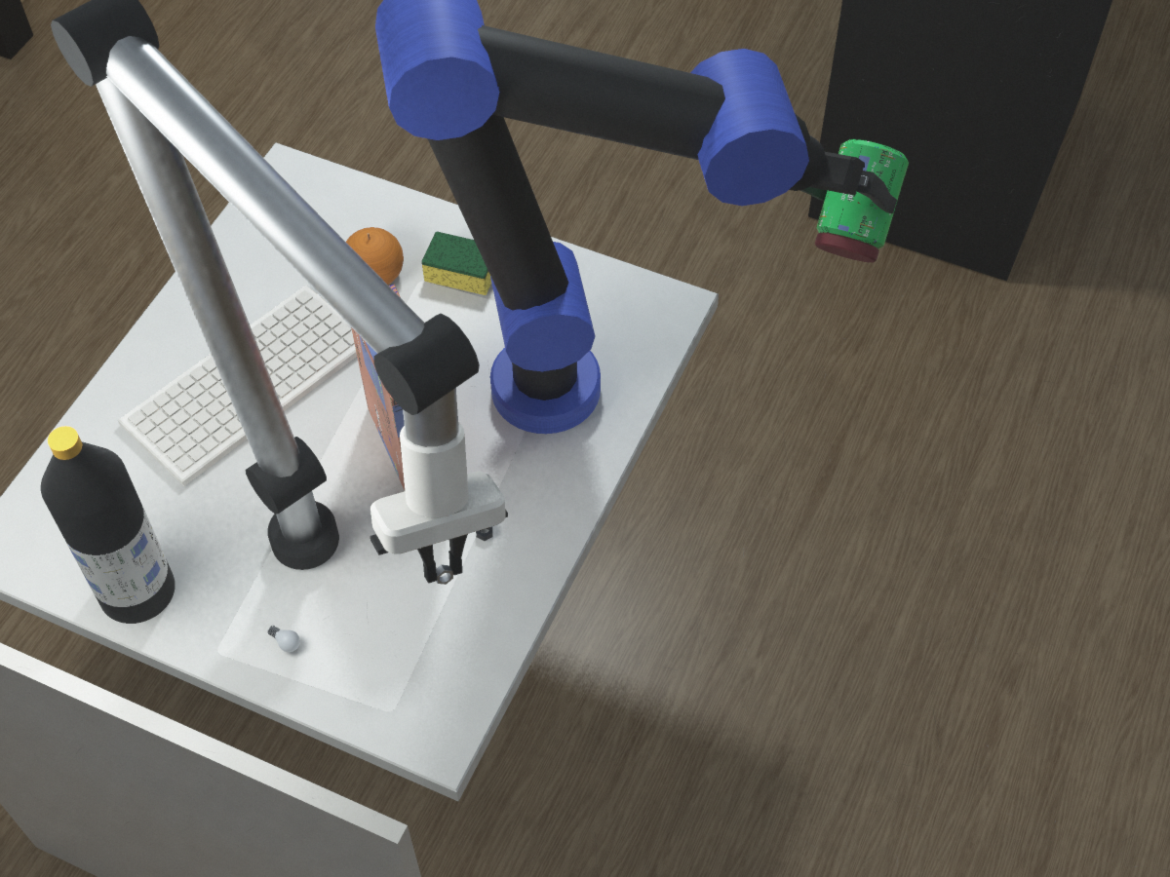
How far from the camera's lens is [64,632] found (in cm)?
254.8

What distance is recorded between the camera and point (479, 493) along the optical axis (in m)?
1.45

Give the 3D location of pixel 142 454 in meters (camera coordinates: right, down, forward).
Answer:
(-0.540, 0.020, 1.967)

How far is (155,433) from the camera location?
1.96m

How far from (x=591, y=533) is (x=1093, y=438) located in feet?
3.96

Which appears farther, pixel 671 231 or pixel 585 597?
pixel 671 231

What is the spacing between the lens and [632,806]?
2380 mm

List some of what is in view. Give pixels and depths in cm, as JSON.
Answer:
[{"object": "jar", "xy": [859, 213], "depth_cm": 179.7}, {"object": "bottle", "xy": [106, 528], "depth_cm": 167.5}]

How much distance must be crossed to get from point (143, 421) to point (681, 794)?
0.97 metres

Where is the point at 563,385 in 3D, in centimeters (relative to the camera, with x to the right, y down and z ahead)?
(-2.7, -6.4, 195.3)

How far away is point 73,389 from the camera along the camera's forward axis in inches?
110.86

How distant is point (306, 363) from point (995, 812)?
1.20m

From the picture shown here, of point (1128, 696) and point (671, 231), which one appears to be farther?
point (671, 231)

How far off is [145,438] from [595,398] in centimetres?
55.0

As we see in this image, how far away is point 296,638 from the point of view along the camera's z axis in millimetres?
1803

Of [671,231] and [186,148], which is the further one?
[671,231]

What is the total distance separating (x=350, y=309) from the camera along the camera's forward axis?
1.34 meters

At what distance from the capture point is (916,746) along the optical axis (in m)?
2.43
